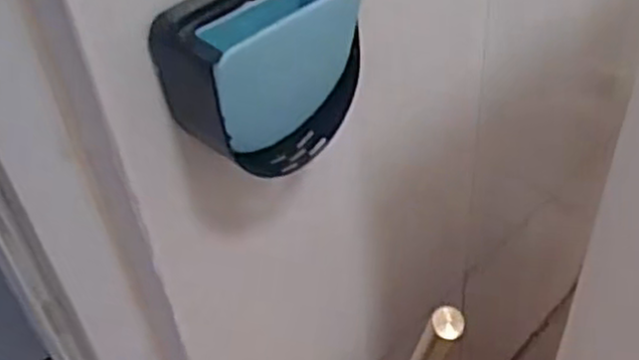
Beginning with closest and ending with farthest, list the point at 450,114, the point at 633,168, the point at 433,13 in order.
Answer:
the point at 633,168
the point at 433,13
the point at 450,114

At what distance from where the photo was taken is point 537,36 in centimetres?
60.2

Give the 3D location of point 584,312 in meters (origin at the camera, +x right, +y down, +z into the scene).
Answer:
(0.143, 0.071, 0.389)

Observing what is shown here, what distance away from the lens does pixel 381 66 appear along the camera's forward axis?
18.68 inches

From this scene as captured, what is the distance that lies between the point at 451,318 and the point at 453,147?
0.29 metres

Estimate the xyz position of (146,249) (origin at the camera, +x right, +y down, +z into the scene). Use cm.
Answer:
(-8.9, 3.7, 40.2)

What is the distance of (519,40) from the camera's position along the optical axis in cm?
59.0

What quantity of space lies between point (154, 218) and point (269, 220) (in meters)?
0.09

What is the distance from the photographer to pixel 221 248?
1.460 feet

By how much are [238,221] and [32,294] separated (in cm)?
12.3

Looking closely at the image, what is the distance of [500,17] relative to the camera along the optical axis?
1.839 ft

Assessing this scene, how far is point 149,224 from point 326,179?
13.2cm

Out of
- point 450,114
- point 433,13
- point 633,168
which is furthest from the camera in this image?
point 450,114

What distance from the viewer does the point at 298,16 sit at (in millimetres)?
337

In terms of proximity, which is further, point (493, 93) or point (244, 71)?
point (493, 93)

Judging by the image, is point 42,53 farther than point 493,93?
No

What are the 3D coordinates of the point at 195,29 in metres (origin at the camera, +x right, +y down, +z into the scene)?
(-0.052, -0.065, 0.333)

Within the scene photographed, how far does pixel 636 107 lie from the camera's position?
303 millimetres

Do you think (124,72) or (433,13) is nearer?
(124,72)

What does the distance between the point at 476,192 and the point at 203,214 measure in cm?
32.5

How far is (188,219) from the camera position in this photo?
412 mm

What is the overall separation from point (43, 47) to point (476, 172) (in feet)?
1.32

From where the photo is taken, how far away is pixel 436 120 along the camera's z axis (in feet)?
1.83
